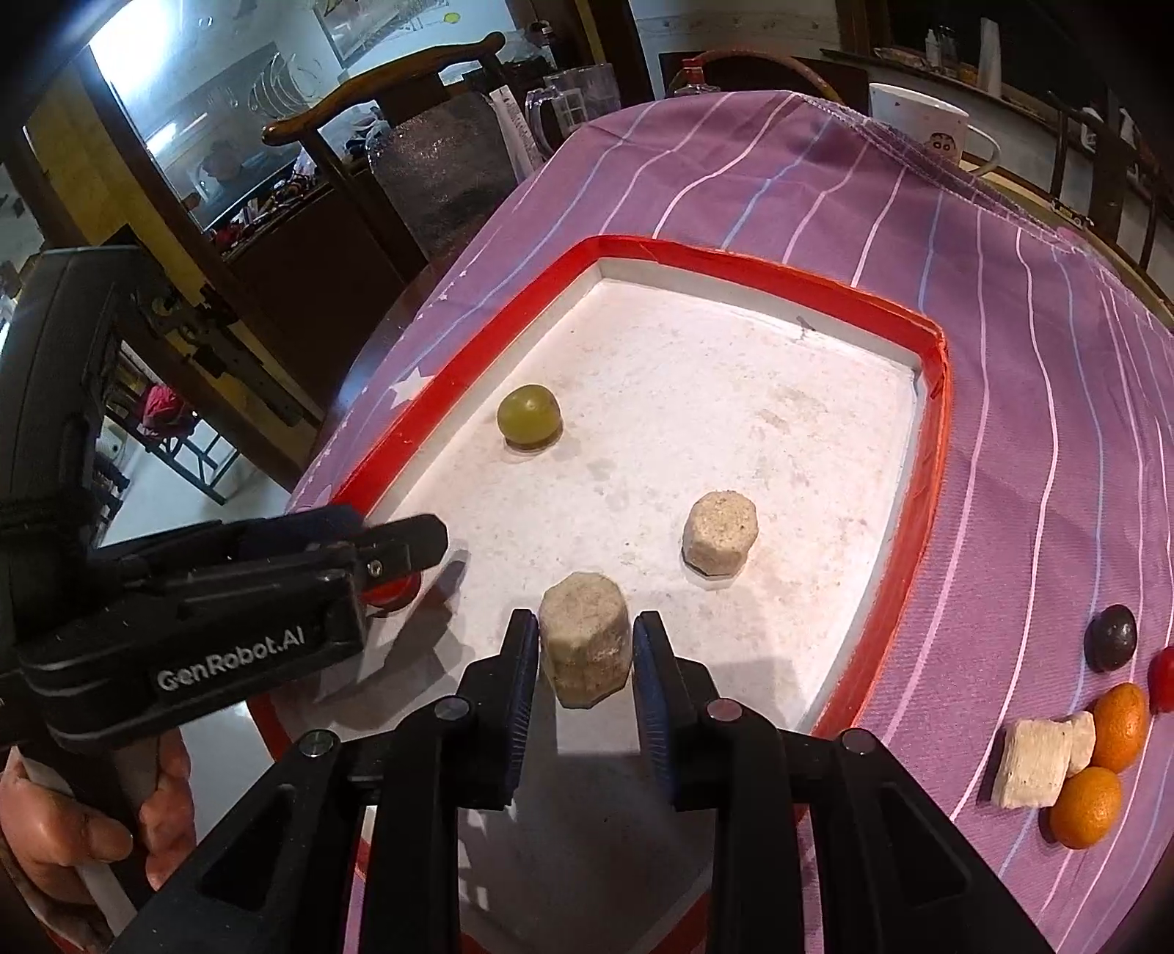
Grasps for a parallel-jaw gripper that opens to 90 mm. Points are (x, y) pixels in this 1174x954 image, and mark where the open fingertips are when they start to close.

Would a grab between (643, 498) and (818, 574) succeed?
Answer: Yes

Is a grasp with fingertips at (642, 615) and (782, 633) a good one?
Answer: No

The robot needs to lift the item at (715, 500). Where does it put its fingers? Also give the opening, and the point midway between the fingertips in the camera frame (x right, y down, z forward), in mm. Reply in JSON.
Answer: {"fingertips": [[653, 542], [785, 550]], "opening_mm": 46, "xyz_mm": [47, 14, 147]}

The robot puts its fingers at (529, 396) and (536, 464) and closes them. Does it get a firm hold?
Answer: Yes

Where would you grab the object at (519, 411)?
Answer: [[480, 485], [576, 371]]

